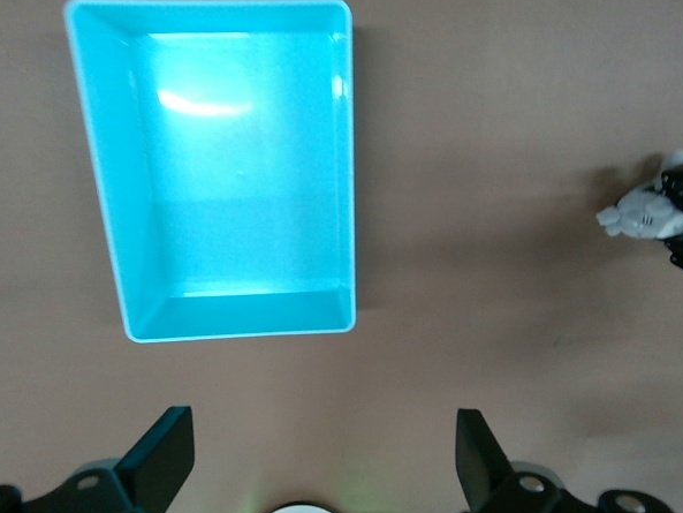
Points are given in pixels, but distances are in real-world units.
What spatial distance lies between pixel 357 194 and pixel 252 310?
18.7 centimetres

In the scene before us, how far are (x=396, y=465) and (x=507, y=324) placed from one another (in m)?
0.27

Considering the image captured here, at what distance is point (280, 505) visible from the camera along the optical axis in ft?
2.21

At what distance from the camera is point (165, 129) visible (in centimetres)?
50.7

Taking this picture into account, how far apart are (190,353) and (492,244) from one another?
1.375 ft

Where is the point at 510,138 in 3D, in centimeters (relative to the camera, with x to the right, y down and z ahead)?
(20.5, -14.2, 53.6)

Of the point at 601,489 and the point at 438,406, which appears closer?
the point at 438,406

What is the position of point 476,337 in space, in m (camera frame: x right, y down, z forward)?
(0.187, 0.112, 0.612)

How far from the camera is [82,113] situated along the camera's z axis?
497 mm

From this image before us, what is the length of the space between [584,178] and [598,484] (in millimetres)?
512

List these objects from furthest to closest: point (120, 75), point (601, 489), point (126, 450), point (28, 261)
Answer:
point (601, 489)
point (126, 450)
point (28, 261)
point (120, 75)

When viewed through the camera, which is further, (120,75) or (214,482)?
(214,482)

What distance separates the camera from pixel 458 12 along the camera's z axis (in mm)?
492

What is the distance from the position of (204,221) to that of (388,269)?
0.23 metres

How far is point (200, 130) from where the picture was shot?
51.0cm

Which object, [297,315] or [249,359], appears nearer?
[297,315]

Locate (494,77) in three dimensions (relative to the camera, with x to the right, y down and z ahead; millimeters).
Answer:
(178, -207, 514)

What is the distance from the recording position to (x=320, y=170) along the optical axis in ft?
1.75

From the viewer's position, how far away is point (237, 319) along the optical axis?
1.672 ft

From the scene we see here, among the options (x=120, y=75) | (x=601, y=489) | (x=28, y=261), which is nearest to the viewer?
(x=120, y=75)

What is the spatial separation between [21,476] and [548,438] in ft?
2.53

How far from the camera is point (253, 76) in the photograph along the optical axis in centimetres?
49.8

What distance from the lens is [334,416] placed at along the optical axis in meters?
0.63
